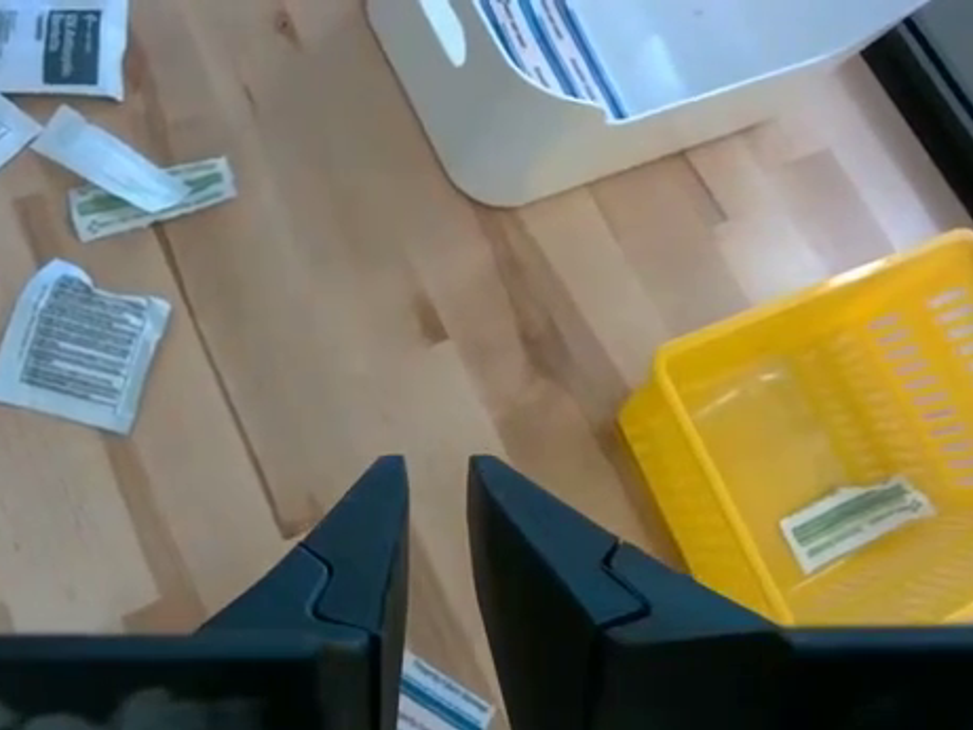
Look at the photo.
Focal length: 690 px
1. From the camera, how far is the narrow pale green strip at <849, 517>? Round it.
~0.27 meters
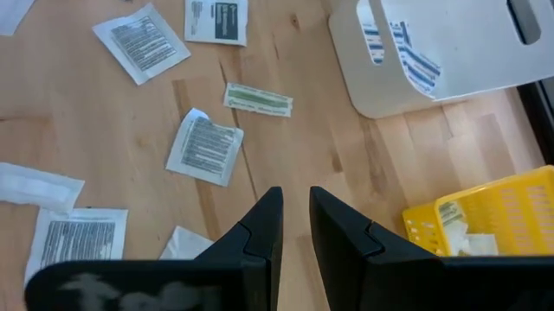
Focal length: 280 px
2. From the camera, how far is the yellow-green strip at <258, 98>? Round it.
~0.25 meters
